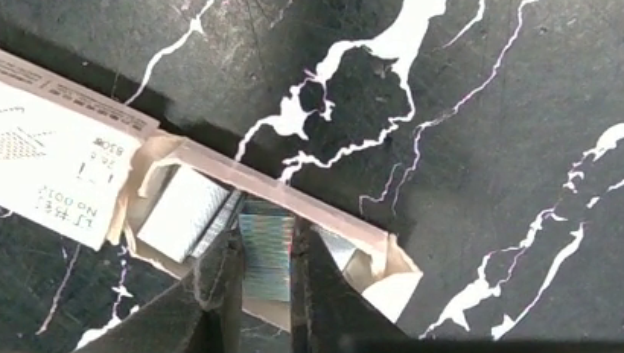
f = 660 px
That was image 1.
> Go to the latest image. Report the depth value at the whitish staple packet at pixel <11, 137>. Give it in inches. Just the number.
5
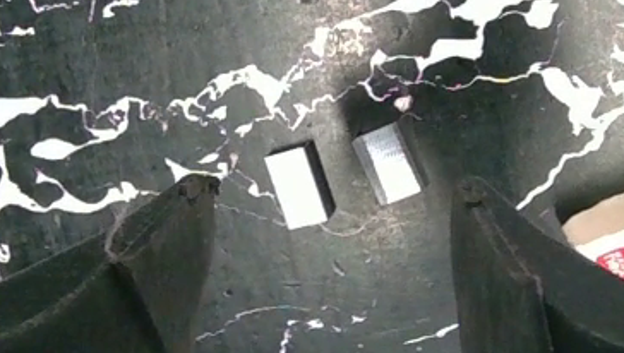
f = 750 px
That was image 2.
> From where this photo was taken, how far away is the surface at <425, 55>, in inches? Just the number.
8
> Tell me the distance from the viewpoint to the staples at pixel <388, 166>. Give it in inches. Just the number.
8
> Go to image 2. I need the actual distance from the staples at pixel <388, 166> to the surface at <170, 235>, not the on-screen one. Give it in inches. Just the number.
4
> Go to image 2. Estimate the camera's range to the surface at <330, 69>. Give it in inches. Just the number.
8
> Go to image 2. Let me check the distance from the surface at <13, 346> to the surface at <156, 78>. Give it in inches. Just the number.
6
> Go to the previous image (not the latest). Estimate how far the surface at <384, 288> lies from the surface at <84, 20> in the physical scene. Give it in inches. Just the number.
4
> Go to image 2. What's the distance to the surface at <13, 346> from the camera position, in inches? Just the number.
3
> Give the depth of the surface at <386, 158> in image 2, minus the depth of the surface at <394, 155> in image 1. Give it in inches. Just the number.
2
